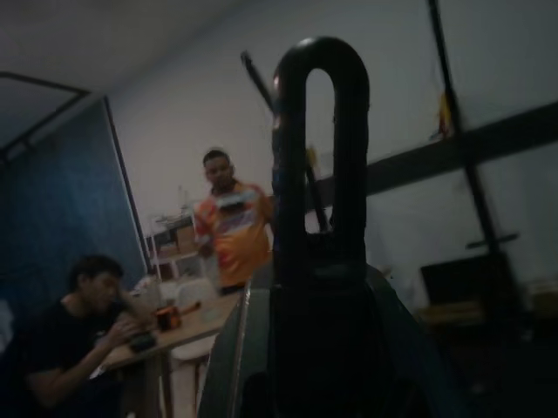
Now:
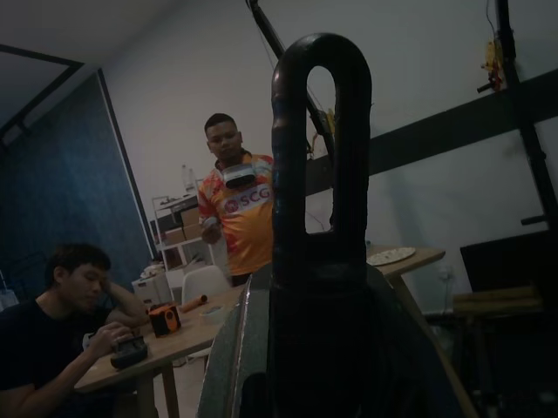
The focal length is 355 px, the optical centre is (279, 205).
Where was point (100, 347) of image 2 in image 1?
[115, 340]
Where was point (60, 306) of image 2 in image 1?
[82, 306]
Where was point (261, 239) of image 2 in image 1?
[248, 256]
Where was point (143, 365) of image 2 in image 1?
[154, 350]
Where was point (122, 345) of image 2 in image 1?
[135, 336]
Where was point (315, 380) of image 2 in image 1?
moved
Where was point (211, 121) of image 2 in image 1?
[208, 156]
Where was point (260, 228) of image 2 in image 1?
[247, 246]
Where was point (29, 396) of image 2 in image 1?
[56, 378]
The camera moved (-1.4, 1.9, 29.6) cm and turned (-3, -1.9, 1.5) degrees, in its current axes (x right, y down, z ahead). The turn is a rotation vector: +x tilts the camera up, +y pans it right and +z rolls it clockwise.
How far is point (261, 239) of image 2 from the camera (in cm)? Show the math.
In image 1: (248, 256)
Lens distortion: small
With the camera's turn undone = (248, 256) rotated by (3, 1.9, -1.5) degrees = (261, 238)
Parallax in y = 238 - 239 = -1 px, too small to triangulate
Depth by eye ≈ 151.2 cm
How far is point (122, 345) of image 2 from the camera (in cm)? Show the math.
In image 1: (135, 336)
Lens distortion: small
With the camera's turn undone = (135, 336) rotated by (3, 1.9, -1.5) degrees = (154, 317)
Parallax in x = 154 - 122 = 32 px
Pixels from centre = 154 - 279 = -125 px
Depth = (focal length * move right - pixels from centre * move ahead) / parallax = (355 * (-1.4) - (-125) * 29.6) / 32 = (-497 - (-3700)) / 32 = 3203 / 32 = 100.1 cm
